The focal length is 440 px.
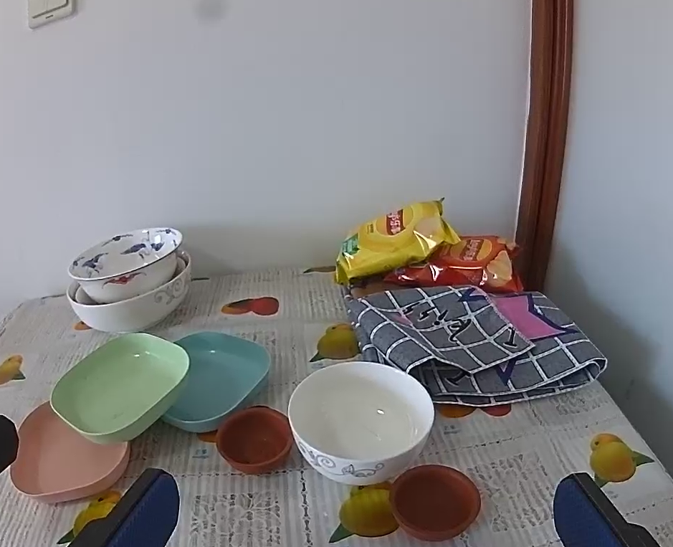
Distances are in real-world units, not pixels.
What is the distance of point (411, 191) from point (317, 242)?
18.1 centimetres

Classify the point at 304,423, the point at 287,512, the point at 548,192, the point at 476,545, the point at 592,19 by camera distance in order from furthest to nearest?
the point at 548,192, the point at 592,19, the point at 304,423, the point at 287,512, the point at 476,545

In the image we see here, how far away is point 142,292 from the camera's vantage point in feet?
1.81

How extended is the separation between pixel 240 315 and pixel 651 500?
548mm

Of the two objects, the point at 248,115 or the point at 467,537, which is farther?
the point at 248,115

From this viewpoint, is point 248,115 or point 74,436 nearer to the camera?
point 74,436

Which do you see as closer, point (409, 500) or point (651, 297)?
point (409, 500)

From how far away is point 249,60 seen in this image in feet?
2.03

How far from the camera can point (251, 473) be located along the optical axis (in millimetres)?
346

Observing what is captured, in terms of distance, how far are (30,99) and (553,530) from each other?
0.91m

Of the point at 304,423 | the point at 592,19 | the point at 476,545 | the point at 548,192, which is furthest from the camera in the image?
the point at 548,192

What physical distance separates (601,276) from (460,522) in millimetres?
493

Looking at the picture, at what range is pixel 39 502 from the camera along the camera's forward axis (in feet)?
1.02

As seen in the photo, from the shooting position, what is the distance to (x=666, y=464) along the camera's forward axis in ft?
1.42

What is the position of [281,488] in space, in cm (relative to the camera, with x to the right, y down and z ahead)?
(-5.0, 18.2, 34.4)

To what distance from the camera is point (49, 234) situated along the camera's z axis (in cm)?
66.4

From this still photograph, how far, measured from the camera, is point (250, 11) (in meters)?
0.59

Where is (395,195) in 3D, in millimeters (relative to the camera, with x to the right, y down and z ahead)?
(97, -133, 735)

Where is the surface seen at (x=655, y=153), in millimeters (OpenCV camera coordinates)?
(412, -181, 460)

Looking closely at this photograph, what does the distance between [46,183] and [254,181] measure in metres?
0.37

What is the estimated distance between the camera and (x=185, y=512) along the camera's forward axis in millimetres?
319

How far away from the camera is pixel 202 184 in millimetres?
682

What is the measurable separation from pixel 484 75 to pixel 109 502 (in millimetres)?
780
